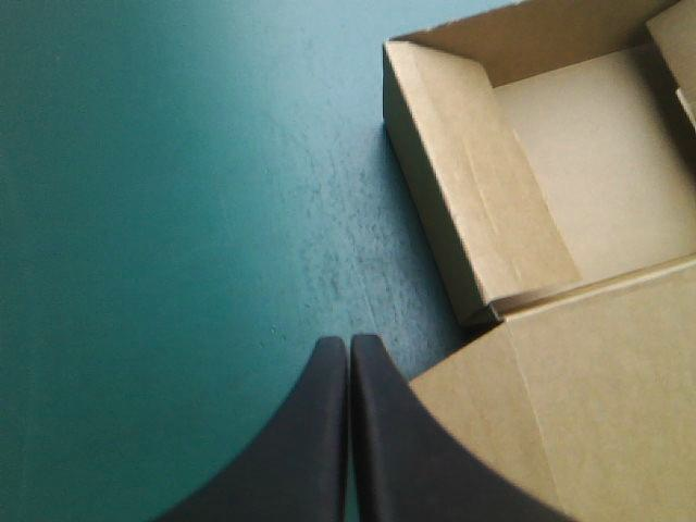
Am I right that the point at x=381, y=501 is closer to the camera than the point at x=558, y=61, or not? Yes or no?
yes
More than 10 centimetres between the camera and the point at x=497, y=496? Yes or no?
no
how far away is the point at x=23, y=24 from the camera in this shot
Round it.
Maybe 48 centimetres.
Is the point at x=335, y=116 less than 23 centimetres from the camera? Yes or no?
no
